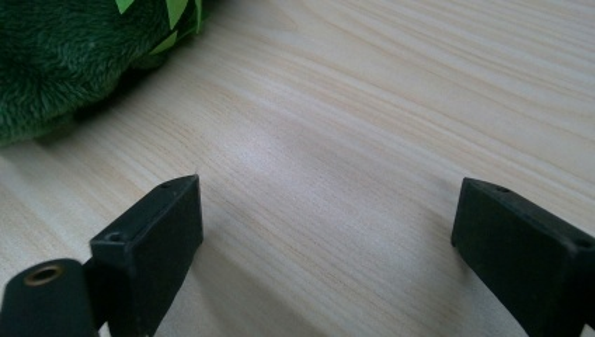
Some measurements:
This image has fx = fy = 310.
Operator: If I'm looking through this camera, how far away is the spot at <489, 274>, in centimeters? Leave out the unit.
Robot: 7.3
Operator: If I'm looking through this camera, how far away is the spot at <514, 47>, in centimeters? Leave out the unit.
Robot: 14.6
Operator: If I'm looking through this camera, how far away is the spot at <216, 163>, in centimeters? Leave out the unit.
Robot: 11.6
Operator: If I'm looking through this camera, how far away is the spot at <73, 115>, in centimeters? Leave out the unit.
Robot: 12.6
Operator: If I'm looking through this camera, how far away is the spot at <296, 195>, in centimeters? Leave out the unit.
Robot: 10.9
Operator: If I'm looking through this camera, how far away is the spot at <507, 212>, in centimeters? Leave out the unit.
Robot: 6.7
